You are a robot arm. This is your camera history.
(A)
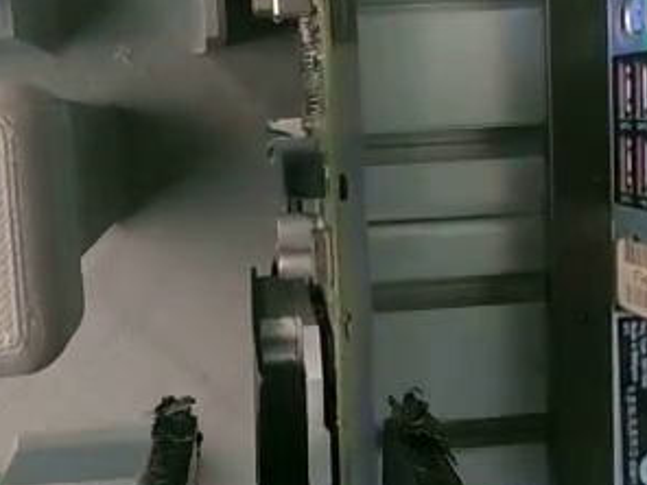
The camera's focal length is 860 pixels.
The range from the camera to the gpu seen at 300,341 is 0.153 m.
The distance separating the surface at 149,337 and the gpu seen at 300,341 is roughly 0.082 m.
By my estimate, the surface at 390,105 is 0.228 m from the camera.
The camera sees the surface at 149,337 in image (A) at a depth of 0.223 m.
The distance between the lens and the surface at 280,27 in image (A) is 0.216 m.
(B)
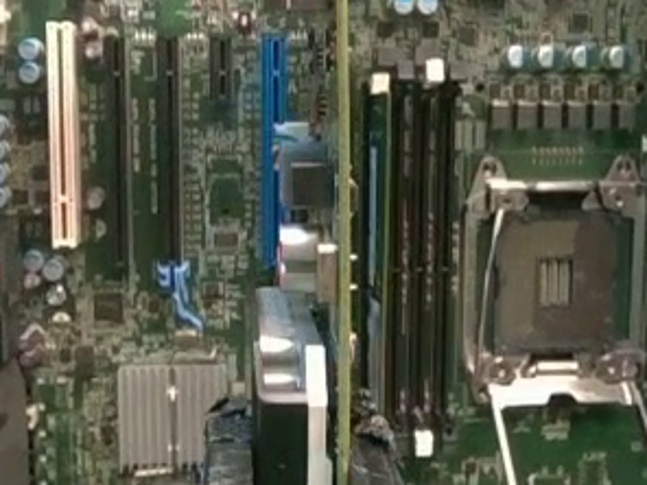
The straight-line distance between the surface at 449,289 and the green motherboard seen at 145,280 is 0.123 m.
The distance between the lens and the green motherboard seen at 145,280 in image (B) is 0.345 m.
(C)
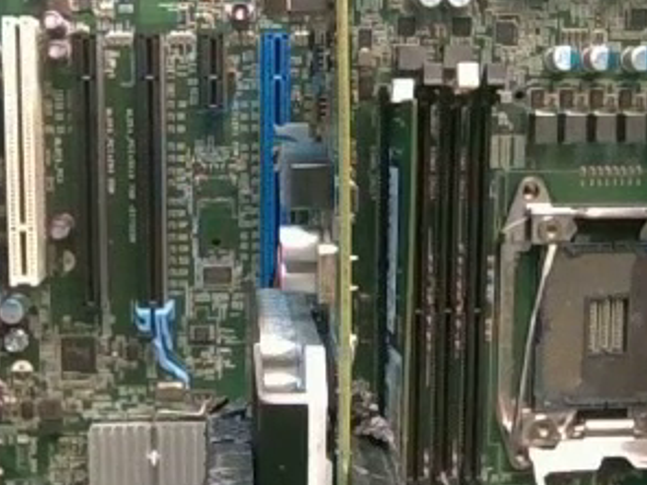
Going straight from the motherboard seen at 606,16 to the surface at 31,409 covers 0.237 m.
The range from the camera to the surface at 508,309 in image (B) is 0.363 m.
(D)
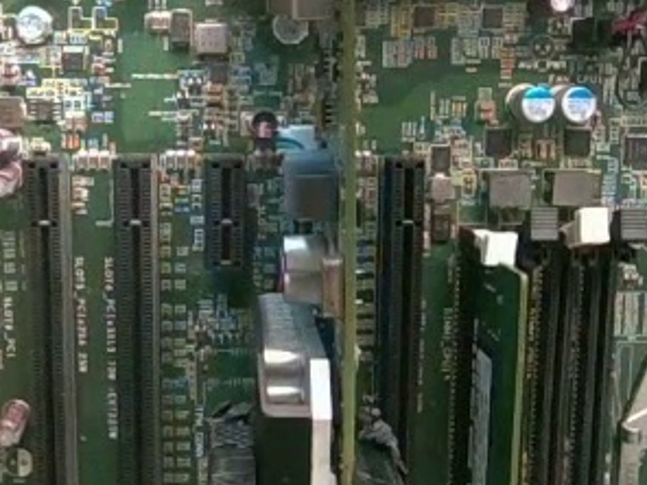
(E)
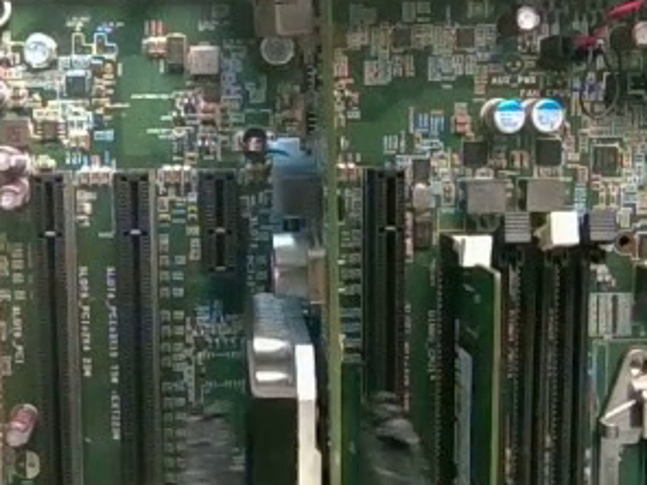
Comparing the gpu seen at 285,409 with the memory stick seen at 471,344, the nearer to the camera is the gpu.
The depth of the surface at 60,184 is 0.202 m.
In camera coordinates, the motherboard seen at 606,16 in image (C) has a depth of 0.293 m.
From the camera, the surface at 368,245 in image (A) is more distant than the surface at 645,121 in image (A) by 0.031 m.
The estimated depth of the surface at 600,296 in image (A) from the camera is 0.226 m.
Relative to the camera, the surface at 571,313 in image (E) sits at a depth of 0.222 m.
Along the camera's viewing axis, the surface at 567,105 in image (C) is 0.296 m out.
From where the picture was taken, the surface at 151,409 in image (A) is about 0.226 m away.
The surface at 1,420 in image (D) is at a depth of 0.201 m.
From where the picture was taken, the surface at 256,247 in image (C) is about 0.292 m away.
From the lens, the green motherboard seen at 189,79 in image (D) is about 0.195 m away.
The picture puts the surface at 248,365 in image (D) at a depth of 0.210 m.
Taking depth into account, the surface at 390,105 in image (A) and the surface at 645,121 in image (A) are 0.063 m apart.
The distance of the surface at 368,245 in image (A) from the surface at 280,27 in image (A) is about 0.062 m.
